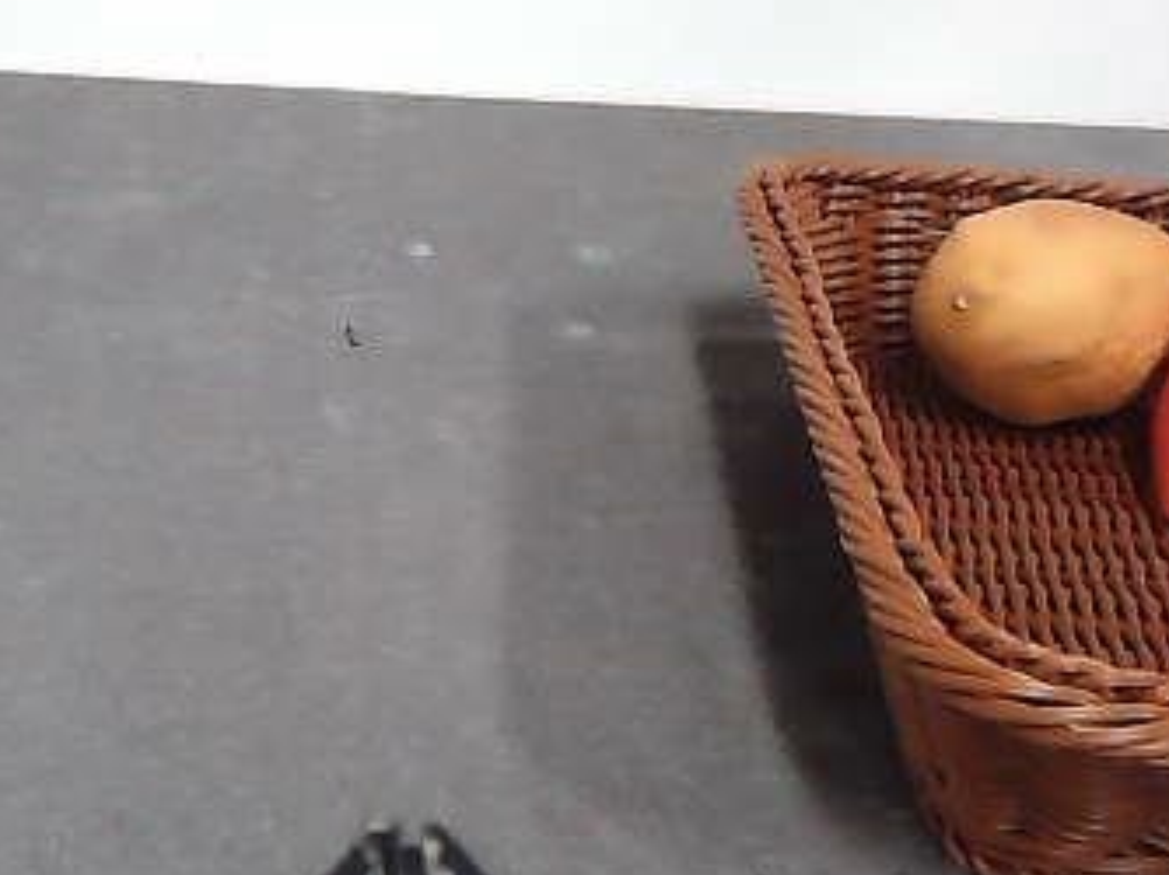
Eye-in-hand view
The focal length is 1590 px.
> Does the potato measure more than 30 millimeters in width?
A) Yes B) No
A
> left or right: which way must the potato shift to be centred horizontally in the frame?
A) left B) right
A
